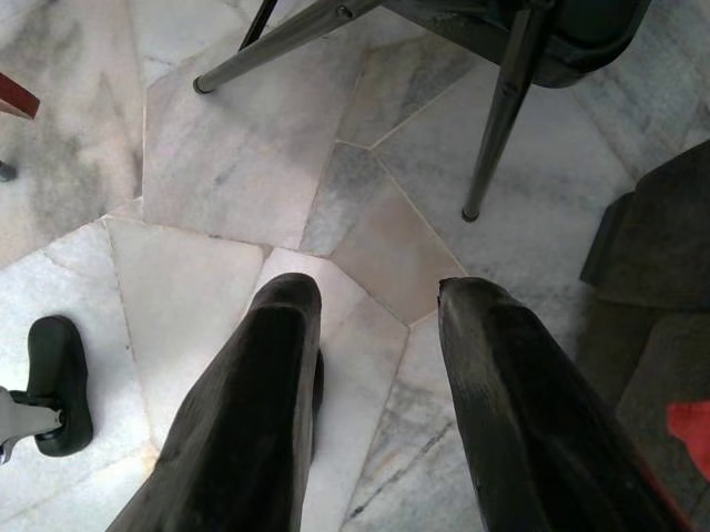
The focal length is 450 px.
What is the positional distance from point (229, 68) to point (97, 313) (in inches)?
15.74

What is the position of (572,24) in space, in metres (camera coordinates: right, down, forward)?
(0.126, -0.133, 0.245)

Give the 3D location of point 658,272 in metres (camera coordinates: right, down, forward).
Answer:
(0.327, 0.013, 0.460)

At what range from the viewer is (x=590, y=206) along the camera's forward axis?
660 mm

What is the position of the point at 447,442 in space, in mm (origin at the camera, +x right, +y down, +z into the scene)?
(144, 268, 643)

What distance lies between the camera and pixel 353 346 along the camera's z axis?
64.7 centimetres

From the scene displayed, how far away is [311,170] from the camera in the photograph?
65.3 cm

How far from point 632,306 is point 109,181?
0.71 meters

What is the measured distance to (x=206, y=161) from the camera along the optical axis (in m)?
0.65

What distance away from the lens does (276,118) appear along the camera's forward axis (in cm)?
65.3

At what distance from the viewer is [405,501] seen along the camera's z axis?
640 mm

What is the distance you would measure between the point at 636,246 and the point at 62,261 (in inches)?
29.99

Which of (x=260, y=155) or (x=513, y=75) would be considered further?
(x=260, y=155)

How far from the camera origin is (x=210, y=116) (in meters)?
0.65

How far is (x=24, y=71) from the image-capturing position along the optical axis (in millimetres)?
645

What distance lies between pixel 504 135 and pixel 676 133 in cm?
48.3

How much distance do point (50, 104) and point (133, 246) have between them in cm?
24.1

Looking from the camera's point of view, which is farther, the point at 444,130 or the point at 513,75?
the point at 444,130

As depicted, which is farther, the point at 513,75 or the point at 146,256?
the point at 146,256

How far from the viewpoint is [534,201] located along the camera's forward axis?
2.156ft

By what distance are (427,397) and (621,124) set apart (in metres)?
0.51
